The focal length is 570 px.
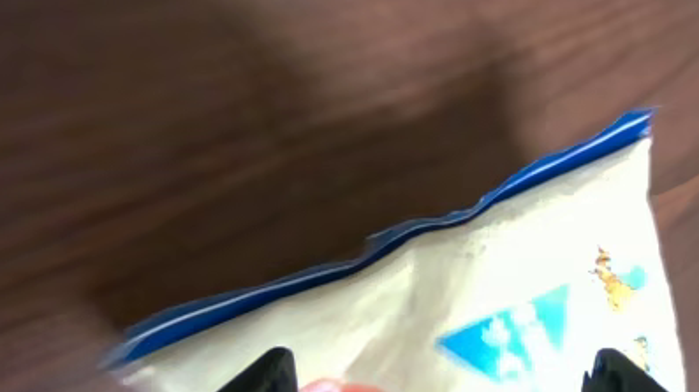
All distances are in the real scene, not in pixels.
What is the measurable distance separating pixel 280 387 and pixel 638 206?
3.53 inches

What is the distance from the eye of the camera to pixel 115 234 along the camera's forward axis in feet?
0.448

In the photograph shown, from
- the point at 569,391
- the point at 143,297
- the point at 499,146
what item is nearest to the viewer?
the point at 569,391

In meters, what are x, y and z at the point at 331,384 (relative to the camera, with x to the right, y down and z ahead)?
(-0.003, 0.038, 0.118)

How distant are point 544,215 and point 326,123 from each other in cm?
6.4

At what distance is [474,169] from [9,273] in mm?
118

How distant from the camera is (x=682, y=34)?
210 millimetres

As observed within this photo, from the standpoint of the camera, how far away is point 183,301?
14.0 centimetres

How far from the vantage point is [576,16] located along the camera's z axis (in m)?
0.191

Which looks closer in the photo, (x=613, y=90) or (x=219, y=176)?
(x=219, y=176)

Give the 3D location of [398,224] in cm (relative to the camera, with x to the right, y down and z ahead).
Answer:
(1.4, 0.8, 16.1)

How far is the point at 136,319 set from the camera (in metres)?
0.137

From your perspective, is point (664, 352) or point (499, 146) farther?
point (499, 146)

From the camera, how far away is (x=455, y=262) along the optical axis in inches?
4.81

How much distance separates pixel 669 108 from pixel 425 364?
0.506 feet

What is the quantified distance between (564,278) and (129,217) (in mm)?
99

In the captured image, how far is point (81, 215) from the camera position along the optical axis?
135 millimetres

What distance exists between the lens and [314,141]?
0.155 meters

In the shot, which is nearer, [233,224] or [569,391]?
[569,391]

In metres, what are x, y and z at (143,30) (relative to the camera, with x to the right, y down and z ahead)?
(-0.048, -0.039, 0.142)

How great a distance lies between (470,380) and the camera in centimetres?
11.7

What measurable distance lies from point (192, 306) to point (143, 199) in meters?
0.027

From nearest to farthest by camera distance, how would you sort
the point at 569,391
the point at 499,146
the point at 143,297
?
1. the point at 569,391
2. the point at 143,297
3. the point at 499,146
